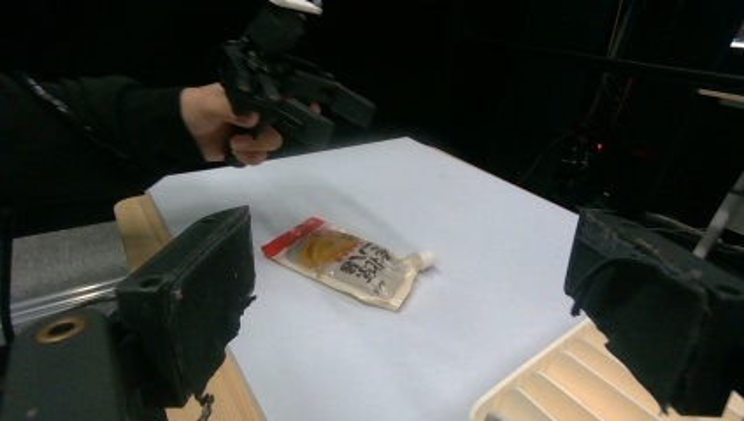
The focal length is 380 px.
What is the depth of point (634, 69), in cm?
106.9
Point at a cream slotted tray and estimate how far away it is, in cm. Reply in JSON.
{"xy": [590, 372], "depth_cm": 24.7}
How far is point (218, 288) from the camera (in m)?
0.076
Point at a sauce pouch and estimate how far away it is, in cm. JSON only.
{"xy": [350, 264], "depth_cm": 38.1}
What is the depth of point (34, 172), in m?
0.315
